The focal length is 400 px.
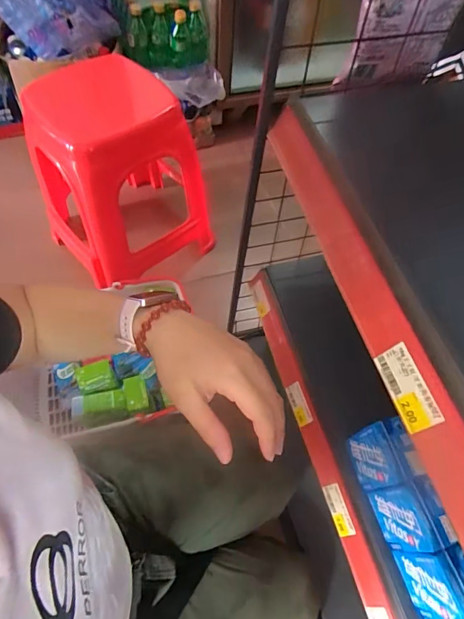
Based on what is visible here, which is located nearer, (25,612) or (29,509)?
(25,612)

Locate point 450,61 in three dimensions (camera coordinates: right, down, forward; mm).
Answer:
(247, -281, 447)

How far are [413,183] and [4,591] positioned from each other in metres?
0.48

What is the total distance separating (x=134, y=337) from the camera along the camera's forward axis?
1.077ft

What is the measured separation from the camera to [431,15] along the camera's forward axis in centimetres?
40.5

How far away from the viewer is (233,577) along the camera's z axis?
578mm

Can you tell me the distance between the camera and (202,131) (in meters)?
1.42

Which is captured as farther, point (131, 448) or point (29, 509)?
point (131, 448)

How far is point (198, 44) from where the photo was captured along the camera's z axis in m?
1.16

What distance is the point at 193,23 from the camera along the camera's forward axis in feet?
3.77

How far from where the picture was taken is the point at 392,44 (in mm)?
421

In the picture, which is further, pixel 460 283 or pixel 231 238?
pixel 231 238

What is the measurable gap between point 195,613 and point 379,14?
736 millimetres

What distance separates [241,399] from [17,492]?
16.0 centimetres

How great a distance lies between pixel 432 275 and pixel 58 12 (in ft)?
3.95

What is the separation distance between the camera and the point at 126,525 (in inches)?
20.20

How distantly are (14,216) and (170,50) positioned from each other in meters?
0.86

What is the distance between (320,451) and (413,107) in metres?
0.45

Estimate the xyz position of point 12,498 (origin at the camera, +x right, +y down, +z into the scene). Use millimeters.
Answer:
(-142, 122, 260)

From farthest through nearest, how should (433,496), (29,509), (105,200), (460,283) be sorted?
(105,200), (460,283), (433,496), (29,509)

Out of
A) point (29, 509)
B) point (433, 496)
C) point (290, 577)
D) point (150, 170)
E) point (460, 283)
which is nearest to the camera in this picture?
point (29, 509)

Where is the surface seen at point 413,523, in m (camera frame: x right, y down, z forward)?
(0.191, 0.225, 0.423)

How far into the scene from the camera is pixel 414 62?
0.45 meters
